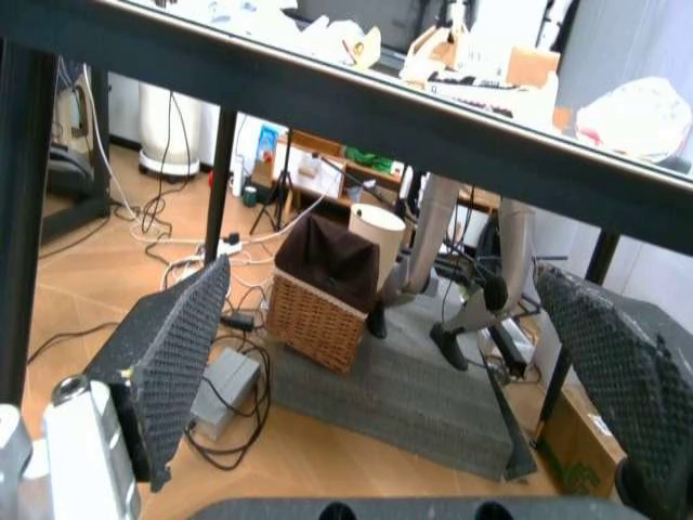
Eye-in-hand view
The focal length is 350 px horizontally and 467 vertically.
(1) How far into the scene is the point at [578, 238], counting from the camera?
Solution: about 1.738 m
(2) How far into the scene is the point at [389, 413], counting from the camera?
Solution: about 1.089 m
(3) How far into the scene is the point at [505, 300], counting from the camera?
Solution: about 1.163 m
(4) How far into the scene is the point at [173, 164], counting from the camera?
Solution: about 2.385 m
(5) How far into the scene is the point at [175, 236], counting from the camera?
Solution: about 1.828 m
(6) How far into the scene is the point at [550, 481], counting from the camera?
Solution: about 1.165 m
